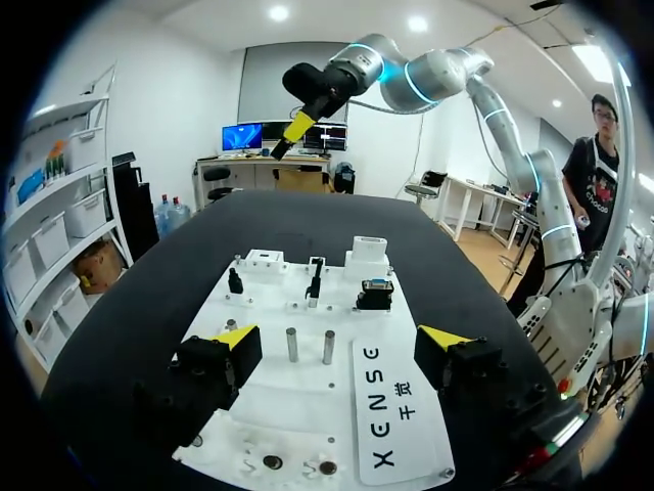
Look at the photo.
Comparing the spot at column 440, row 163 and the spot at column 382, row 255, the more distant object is the spot at column 440, row 163.
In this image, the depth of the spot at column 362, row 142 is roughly 276cm.
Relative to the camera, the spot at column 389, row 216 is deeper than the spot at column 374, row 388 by 44cm.
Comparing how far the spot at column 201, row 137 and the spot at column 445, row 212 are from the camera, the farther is the spot at column 445, row 212.
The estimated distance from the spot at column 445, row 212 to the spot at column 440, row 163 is 70cm.
